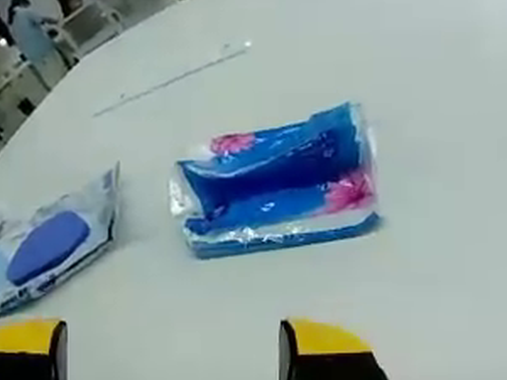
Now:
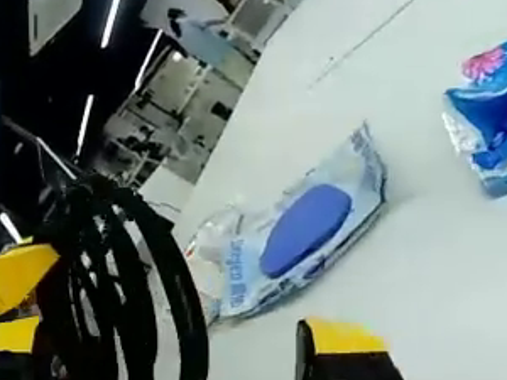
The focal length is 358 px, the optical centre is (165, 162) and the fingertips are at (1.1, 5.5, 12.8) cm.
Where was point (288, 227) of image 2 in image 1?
[34, 242]
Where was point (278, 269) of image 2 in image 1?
[19, 278]
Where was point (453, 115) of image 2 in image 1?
[179, 182]
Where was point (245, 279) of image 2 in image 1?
out of view
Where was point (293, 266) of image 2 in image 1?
[31, 277]
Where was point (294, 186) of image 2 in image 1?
[49, 206]
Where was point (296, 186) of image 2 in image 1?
[50, 207]
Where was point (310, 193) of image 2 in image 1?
[58, 216]
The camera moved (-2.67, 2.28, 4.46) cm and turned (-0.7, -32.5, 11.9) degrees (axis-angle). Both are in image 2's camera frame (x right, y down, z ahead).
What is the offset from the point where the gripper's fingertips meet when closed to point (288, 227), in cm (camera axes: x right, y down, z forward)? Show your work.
Same point in image 1: (34, 242)
Lens distortion: too large to triangulate
Estimated depth ≈ 32.6 cm
Right of the camera ≈ 11.8 cm
Down from the camera ≈ 6.2 cm
Offset = (right, down, depth) − fingertips = (11.8, 6.2, 32.6) − (1.1, 5.5, 12.8) = (10.7, 0.7, 19.8) cm
If I closed now, would that point be between the fingertips? no
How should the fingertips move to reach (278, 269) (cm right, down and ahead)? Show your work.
Same point in image 1: (19, 278)
Lens distortion: too large to triangulate
Estimated depth ≈ 30.0 cm
Right of the camera ≈ 10.1 cm
Down from the camera ≈ 9.6 cm
Offset = (right, down, depth) − fingertips = (10.1, 9.6, 30.0) − (1.1, 5.5, 12.8) = (9.0, 4.1, 17.2) cm
If I closed now, would that point be between the fingertips? no
